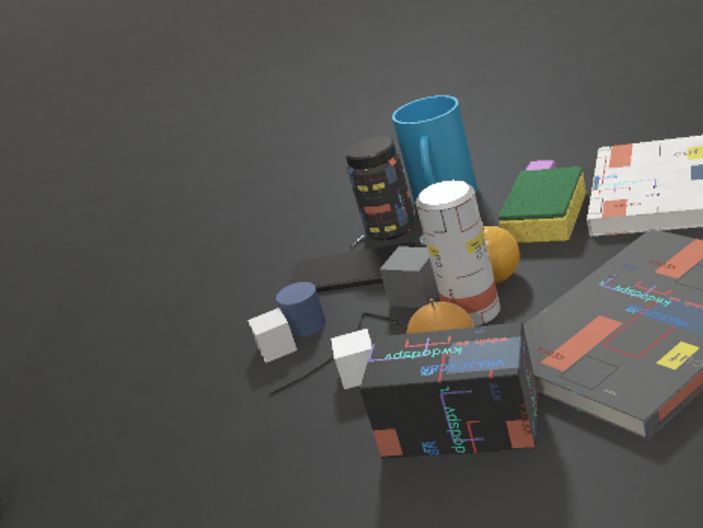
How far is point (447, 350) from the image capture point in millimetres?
763

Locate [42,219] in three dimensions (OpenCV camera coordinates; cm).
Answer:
(-47.8, -6.9, 147.3)

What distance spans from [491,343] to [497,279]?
0.660 ft

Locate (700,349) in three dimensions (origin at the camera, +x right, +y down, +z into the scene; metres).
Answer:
(0.274, 0.067, 0.771)

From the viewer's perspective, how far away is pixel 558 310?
868 mm

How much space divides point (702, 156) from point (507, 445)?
46.8 cm

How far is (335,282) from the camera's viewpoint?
1.039 metres

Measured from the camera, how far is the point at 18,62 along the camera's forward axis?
260.3cm

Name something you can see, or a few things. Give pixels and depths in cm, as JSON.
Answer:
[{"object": "block", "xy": [409, 278], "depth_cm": 95.2}, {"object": "box", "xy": [451, 391], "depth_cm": 73.3}, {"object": "cube", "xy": [352, 356], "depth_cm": 86.4}, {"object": "book", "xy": [658, 326], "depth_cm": 81.0}]

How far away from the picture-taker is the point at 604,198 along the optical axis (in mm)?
1022

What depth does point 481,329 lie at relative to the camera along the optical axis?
2.546 feet

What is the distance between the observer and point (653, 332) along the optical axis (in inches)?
31.67

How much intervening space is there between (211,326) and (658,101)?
2.124 feet

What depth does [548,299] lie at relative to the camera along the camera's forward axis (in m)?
0.921
